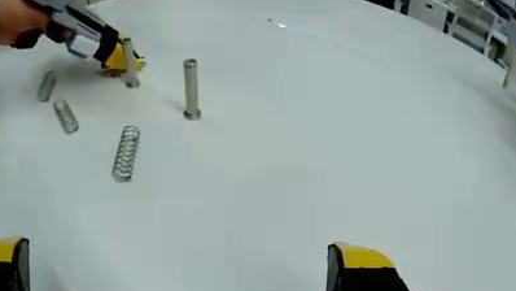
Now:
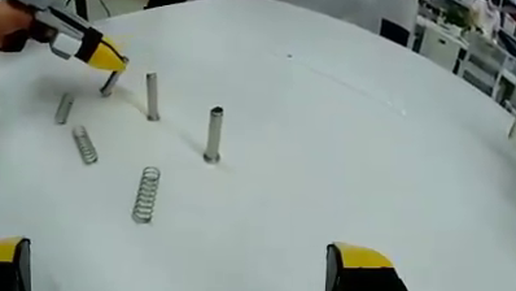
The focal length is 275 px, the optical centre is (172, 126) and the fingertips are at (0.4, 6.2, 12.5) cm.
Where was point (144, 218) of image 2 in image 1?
[125, 176]
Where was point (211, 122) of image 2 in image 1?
[186, 75]
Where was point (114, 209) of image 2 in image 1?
[95, 172]
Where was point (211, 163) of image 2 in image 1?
[192, 119]
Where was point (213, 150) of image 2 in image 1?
[193, 106]
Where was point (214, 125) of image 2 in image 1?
[189, 77]
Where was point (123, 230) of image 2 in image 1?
[104, 191]
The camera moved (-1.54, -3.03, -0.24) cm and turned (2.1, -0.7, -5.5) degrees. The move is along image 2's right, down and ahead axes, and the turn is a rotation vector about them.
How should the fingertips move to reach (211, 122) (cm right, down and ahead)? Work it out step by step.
In image 1: (186, 75)
Lens distortion: small
Without the rotation = (186, 75) rotated by (-2.1, 0.7, 5.5) degrees = (194, 87)
Disparity in y = 87 - 122 = -35 px
Pixels from centre = 87 - 126 = -39 px
Depth = (focal length * move down - pixels from centre * move ahead) / disparity = (275 * (-3.03) - (-39) * (-0.24)) / (-35) = (-833.25 - 9.36) / (-35) = -842.61 / (-35) = 24.1 cm
Right of the camera = (x - centre x) * depth / focal length = (211 - 172) * 24.1 / 275 = 3.4 cm
Down from the camera = (y - centre y) * depth / focal length = (122 - 126) * 24.1 / 275 = -0.4 cm
Offset = (right, down, depth) - fingertips = (3.4, -0.4, 24.1) - (0.4, 6.2, 12.5) = (3.0, -6.6, 11.6) cm
Between the fingers? no
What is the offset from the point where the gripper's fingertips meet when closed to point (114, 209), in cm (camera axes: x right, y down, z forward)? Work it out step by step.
In image 1: (95, 172)
Lens distortion: too large to triangulate
Estimated depth ≈ 22.2 cm
Right of the camera ≈ -4.9 cm
Down from the camera ≈ 7.0 cm
Offset = (right, down, depth) - fingertips = (-4.9, 7.0, 22.2) - (0.4, 6.2, 12.5) = (-5.3, 0.8, 9.7) cm
Between the fingers? no
